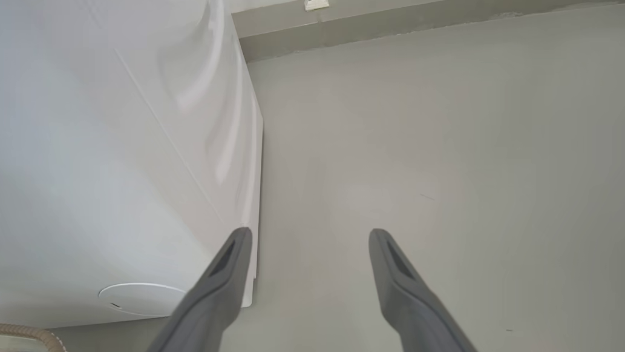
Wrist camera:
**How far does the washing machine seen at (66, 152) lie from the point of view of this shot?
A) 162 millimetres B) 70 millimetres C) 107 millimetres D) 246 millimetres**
A

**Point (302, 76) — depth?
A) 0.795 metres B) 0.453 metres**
A

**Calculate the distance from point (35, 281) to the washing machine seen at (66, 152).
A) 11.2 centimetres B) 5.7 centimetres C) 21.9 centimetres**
C

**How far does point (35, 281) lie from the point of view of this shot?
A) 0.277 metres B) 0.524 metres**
A

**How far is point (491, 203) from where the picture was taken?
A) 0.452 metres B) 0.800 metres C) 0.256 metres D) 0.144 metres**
A

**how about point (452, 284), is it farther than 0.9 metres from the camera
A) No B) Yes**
A

